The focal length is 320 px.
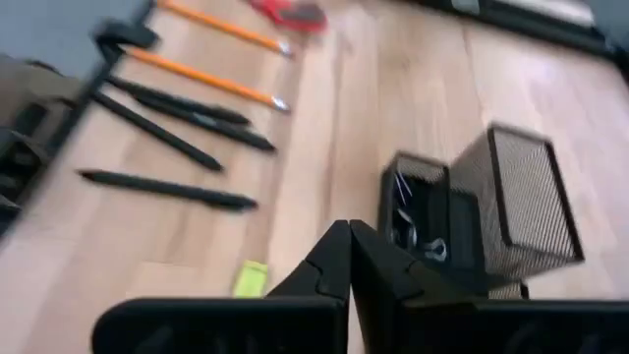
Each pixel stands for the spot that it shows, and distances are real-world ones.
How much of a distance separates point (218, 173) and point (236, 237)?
0.061 m

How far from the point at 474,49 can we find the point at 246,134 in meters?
0.382

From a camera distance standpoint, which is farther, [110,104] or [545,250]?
[110,104]

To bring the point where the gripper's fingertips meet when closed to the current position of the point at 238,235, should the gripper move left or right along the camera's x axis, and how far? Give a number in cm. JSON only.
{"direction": "left", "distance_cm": 7.4}

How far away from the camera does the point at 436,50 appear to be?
1.489 ft

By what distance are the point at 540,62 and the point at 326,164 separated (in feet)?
1.408

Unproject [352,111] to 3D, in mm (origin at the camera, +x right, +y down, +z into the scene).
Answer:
(40, -75, 357)

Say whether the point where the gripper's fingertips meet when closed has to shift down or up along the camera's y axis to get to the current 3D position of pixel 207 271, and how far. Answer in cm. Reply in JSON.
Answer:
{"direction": "down", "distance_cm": 5.2}

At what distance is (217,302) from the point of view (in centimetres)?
3.7

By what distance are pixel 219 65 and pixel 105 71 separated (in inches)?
4.26

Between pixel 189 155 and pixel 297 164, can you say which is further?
pixel 297 164

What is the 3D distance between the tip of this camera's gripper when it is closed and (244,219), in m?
0.174

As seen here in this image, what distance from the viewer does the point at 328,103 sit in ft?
1.163

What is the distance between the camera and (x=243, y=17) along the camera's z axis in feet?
1.295

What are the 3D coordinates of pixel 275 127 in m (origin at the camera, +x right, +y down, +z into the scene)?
(-0.041, -0.052, 0.322)

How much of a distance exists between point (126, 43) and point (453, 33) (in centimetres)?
44.4

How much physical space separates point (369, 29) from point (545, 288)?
0.371 m

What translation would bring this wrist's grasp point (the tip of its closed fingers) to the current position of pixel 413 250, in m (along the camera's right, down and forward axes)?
(0.070, 0.041, 0.157)

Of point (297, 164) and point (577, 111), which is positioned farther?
point (577, 111)

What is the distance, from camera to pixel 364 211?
0.297m

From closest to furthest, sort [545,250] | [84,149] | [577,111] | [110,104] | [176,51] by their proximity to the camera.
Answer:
[545,250], [84,149], [110,104], [176,51], [577,111]

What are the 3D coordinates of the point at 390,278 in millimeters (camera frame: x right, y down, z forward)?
(15, 20, 65)

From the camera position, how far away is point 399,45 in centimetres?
44.0

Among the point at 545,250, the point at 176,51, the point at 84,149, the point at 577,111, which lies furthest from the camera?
the point at 577,111

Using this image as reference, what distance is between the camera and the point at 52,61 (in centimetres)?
30.0

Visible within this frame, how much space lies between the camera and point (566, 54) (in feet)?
1.753

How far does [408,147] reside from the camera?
0.349 metres
